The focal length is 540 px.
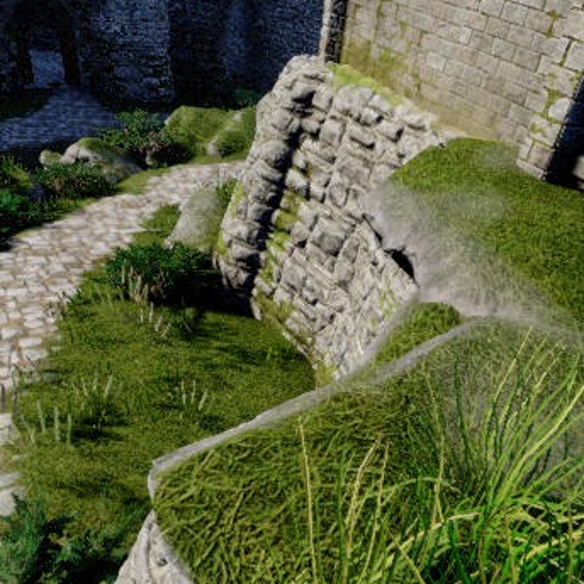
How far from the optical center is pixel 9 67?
102 feet

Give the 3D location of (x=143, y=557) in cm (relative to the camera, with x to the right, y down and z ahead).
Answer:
(-85, 155, 310)

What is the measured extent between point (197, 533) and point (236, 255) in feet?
30.0

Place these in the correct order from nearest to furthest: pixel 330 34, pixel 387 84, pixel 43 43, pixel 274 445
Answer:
pixel 274 445 → pixel 387 84 → pixel 330 34 → pixel 43 43

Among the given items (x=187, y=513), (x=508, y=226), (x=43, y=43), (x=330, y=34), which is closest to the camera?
(x=187, y=513)

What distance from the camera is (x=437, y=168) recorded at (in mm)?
5854

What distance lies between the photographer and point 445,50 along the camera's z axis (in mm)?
7509

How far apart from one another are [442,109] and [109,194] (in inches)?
463

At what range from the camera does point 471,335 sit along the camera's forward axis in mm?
3407

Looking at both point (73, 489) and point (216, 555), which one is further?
point (73, 489)

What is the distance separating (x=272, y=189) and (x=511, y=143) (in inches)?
182

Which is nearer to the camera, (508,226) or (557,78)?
(508,226)

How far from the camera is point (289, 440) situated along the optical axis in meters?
2.43

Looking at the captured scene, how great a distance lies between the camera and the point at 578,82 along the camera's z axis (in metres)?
5.47

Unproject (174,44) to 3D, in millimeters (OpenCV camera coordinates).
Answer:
(-6653, -14343, 36296)

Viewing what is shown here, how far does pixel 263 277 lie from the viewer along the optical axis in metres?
10.9

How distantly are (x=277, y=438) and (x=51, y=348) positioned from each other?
7811mm

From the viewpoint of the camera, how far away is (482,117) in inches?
280

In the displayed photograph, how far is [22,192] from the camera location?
15.6 m

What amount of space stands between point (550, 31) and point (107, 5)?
98.3 ft

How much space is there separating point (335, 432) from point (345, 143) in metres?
6.99

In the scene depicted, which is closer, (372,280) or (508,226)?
(508,226)

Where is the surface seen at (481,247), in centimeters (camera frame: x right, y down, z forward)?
(164, -37, 460)
